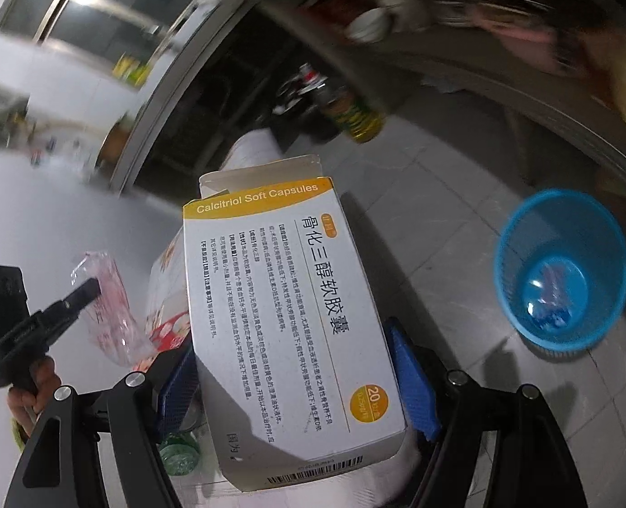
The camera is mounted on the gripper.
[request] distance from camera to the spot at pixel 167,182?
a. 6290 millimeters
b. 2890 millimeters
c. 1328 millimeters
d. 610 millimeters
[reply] c
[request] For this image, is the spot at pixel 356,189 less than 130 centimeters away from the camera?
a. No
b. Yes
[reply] b
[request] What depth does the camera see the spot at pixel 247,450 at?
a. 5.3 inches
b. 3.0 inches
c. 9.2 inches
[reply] b
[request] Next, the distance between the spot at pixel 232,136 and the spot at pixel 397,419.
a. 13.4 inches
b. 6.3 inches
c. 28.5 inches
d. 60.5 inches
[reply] d
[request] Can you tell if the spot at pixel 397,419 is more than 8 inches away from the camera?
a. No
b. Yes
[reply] a
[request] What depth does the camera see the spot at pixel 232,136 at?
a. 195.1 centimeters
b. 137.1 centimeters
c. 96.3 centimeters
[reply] b
